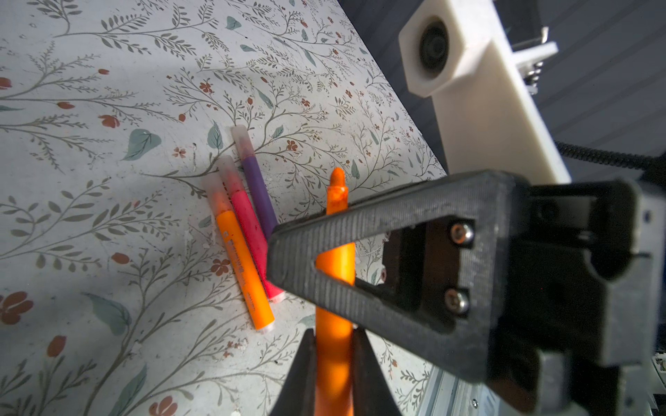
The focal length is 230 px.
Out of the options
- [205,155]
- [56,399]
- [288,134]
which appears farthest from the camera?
[288,134]

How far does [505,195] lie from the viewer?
76 millimetres

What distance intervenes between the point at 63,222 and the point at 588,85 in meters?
0.74

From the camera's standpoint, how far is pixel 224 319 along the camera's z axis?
6.99 inches

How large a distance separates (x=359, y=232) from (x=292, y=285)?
27 millimetres

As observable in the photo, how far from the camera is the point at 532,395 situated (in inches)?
2.53

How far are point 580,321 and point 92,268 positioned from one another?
0.23 meters

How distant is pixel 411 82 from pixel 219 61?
260 mm

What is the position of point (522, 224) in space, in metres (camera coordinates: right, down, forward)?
(0.064, 0.005, 0.080)

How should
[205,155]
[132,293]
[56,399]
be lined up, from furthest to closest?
[205,155]
[132,293]
[56,399]

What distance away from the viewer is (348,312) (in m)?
0.08

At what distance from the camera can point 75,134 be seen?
16.7 centimetres

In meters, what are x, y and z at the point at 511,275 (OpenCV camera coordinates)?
(0.060, 0.021, 0.079)

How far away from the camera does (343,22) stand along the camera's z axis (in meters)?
0.56

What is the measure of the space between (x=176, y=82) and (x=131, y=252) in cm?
16.3

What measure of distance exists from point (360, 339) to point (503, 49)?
0.364 ft

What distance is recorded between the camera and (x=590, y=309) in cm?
6.2

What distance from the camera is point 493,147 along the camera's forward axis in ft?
0.33

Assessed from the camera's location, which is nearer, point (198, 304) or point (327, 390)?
point (327, 390)

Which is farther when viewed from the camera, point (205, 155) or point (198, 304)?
point (205, 155)

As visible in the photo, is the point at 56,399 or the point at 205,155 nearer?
the point at 56,399

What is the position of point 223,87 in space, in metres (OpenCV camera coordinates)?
(-0.125, -0.128, 0.265)

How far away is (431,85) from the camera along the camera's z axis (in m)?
0.10
